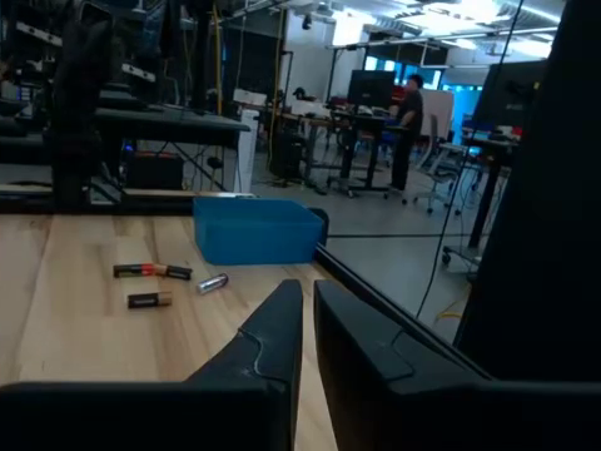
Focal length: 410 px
Centering the tool tip on the slim silver-and-black cylindrical battery calls for a sideways translation of 7 centimetres to the left.
Counting only the direction the gripper points, the slim silver-and-black cylindrical battery is ahead of the jaw tips by 36 centimetres.
